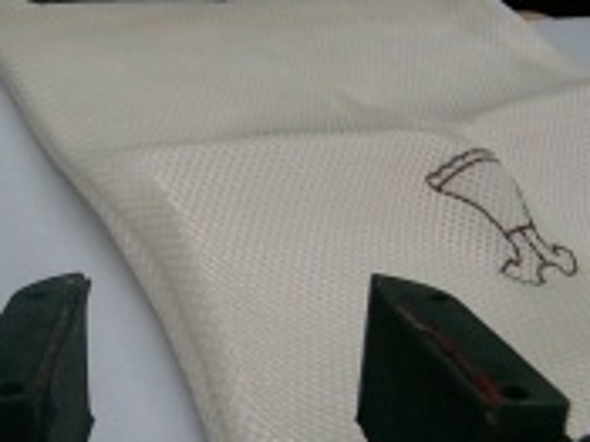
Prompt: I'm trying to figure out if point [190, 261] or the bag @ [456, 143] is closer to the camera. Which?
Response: Going with point [190, 261].

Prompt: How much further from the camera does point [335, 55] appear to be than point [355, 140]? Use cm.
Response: 10.5 cm more distance.

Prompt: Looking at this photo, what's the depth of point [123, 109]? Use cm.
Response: It's 33.9 cm away.

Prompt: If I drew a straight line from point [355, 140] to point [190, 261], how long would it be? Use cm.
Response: Just about 11.3 cm.

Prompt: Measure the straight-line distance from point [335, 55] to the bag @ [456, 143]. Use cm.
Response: Approximately 10.9 cm.

